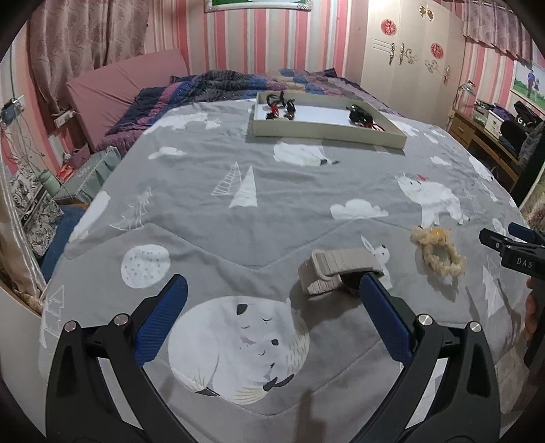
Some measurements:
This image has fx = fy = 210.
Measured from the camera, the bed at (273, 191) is two hundred seventy-two millimetres away.
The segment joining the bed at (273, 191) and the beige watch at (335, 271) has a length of one hundred forty-nine millimetres.
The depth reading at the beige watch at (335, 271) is one hundred fifty-two millimetres.
